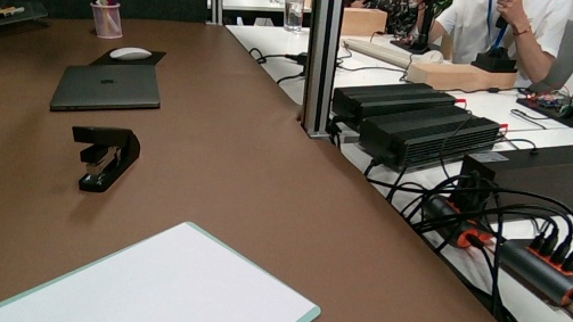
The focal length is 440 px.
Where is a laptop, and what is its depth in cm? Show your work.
Pixel: (89, 87)
Edges: (56, 88), (158, 85)
Size in the image = sqrt((158 - 56)^2 + (88 - 85)^2) = 102 px
Physical size ≈ 21.4 cm
Depth = focal length * physical size / size in the image = 440 * 21.4 / 102 = 92.3 cm
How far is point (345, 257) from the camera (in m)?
0.53
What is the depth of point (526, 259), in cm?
51.6
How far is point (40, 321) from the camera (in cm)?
40.4
